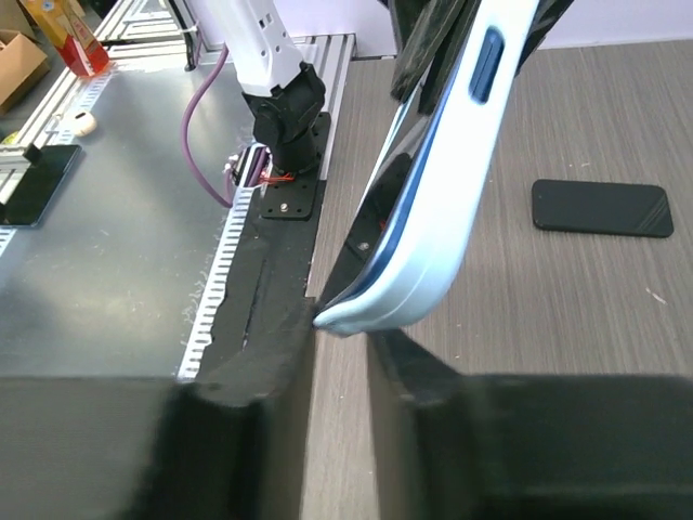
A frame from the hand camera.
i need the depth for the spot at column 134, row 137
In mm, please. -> 697
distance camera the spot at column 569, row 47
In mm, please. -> 642
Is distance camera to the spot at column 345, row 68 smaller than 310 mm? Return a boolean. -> false
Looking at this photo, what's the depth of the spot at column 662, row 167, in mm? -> 511
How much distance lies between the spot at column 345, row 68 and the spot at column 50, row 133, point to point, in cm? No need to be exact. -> 53
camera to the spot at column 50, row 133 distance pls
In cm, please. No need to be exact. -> 74
